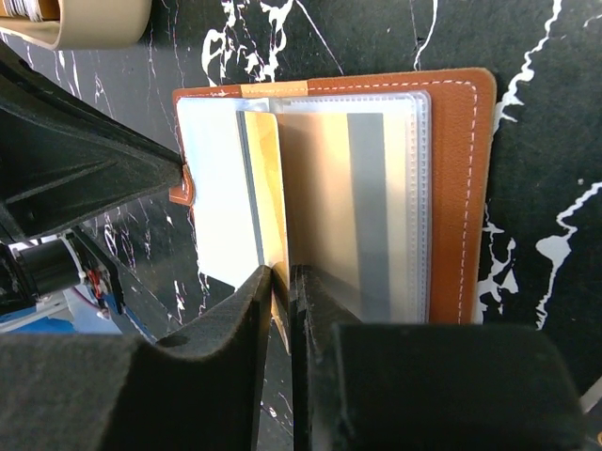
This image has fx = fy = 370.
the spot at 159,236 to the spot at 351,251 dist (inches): 7.4
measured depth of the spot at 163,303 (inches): 12.4
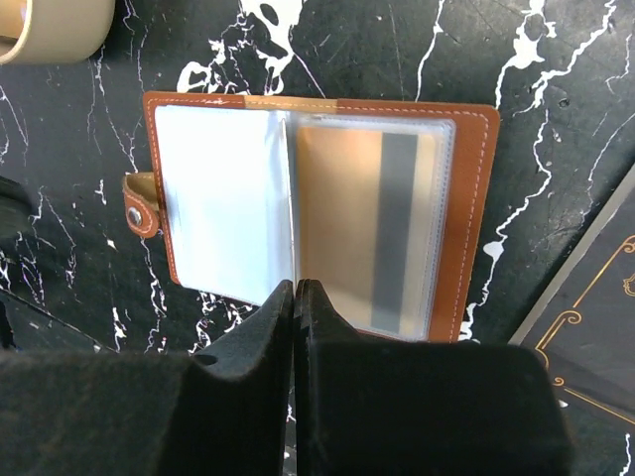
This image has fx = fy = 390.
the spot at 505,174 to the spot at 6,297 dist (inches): 15.7
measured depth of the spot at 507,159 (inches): 5.4
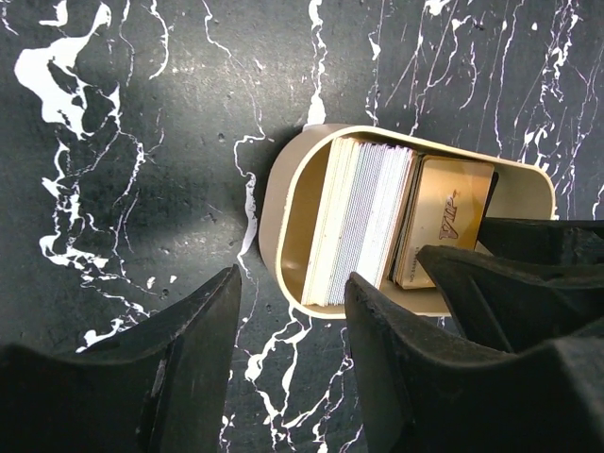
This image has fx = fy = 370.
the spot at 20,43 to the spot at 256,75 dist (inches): 4.0
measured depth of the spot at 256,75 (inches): 7.5
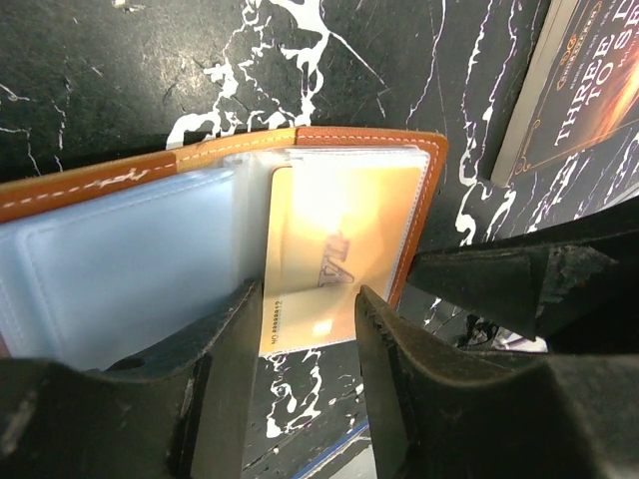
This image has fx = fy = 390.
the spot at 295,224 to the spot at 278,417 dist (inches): 5.7
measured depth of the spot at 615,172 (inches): 14.9
